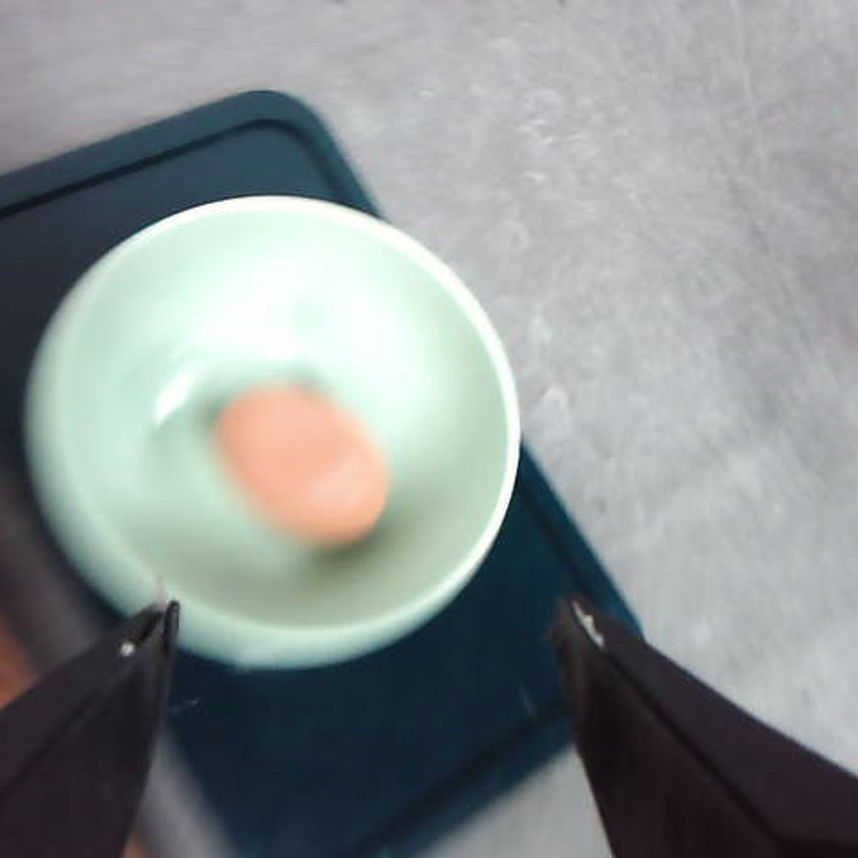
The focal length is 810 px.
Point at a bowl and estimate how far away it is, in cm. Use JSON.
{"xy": [235, 295], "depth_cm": 27.1}
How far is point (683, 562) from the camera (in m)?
0.322
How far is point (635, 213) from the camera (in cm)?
36.2
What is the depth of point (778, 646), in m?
0.322
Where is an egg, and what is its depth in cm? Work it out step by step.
Location: (310, 469)
Opposite edges: (256, 388), (358, 539)
Size in the image = sqrt((358 - 256)^2 + (539 - 388)^2) = 182 px
Actual size ≈ 6.4 cm
Depth = focal length * actual size / size in the image = 810 * 6.4 / 182 = 28.5 cm
